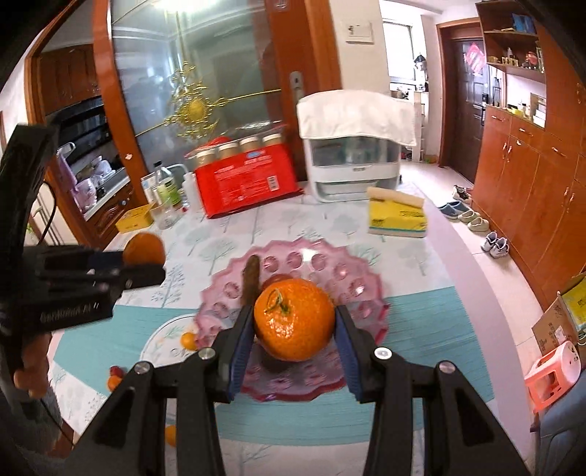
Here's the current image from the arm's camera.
Which is nearest the camera out of the spot at pixel (273,226) and the spot at pixel (301,300)?
A) the spot at pixel (301,300)
B) the spot at pixel (273,226)
-> A
From the camera, how far is the spot at pixel (340,285)?
A) 2249 millimeters
B) 661 millimeters
C) 358 millimeters
D) 1219 millimeters
-> C
How far is the spot at pixel (374,248) from me, looking through this camera?
A) 312 millimeters
B) 455 millimeters
-> B
Distance of the spot at pixel (289,272) from the lens?
A) 399 millimeters
B) 95 millimeters
C) 153 millimeters
D) 247 millimeters
-> A
Can you tell how far the spot at pixel (306,241) is from the camera?
A) 620 millimeters
B) 164 millimeters
C) 398 millimeters
D) 256 millimeters
-> C
